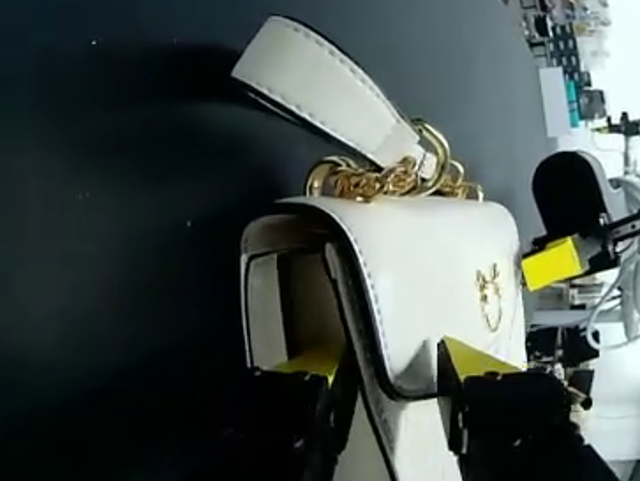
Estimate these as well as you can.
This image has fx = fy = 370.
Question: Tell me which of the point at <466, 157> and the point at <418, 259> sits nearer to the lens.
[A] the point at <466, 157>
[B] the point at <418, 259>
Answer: B

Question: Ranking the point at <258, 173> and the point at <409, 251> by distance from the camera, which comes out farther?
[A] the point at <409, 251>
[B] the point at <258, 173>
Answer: B

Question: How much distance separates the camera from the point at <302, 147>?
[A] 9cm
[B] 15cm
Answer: B

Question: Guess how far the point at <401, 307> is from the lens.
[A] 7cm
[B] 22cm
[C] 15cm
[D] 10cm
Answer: D

